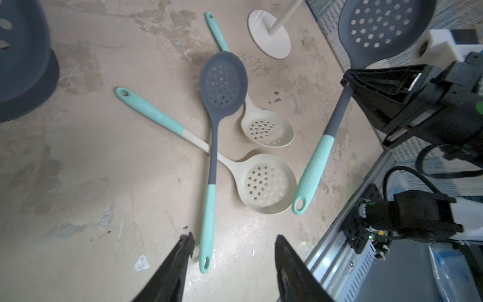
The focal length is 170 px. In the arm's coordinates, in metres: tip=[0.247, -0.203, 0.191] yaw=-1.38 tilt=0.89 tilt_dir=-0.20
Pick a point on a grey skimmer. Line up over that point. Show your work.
Grey skimmer: pixel (384, 25)
Going straight down, the gripper lands at: (181, 222)
Error right in the picture ≈ 0.205 m
Error up in the picture ≈ 0.229 m
Picture right, in the arm's axes = (cos(yaw), sin(yaw)) = (cos(-1.38), sin(-1.38)) = (0.190, -0.982)
Picture up, in the arm's axes = (-sin(yaw), cos(yaw)) = (0.982, 0.190)
Move = error right × picture right + error up × picture up = 0.205 × (0.190, -0.982) + 0.229 × (0.982, 0.190) = (0.264, -0.158) m
New position = tip + move = (0.247, -0.203) + (0.264, -0.158) = (0.511, -0.361) m
Length of the move = √(0.264² + (-0.158)²) = 0.308 m
Lined up already (within 0.02 m)? 0.308 ≥ 0.02, so no
